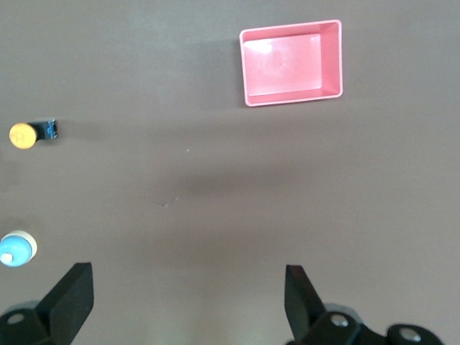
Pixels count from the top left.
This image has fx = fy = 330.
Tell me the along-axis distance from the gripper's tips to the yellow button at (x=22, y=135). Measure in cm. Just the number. 34.0
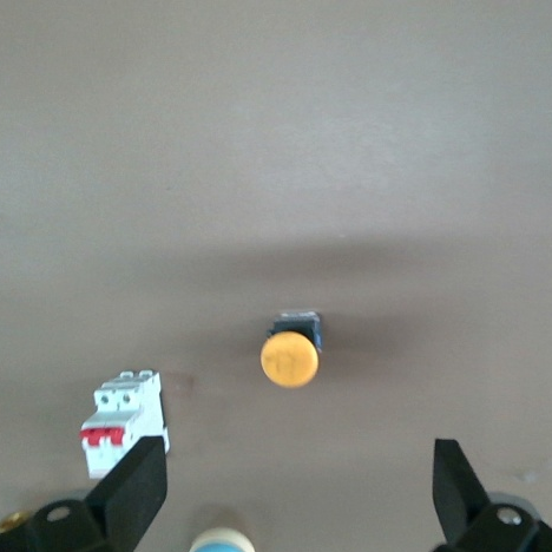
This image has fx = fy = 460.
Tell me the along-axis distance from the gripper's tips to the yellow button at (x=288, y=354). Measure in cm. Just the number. 15.2
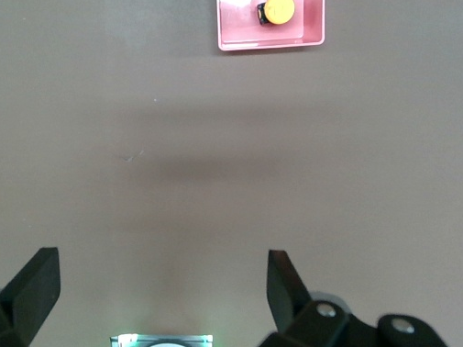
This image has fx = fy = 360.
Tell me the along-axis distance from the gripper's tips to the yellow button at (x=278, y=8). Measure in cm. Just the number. 31.7
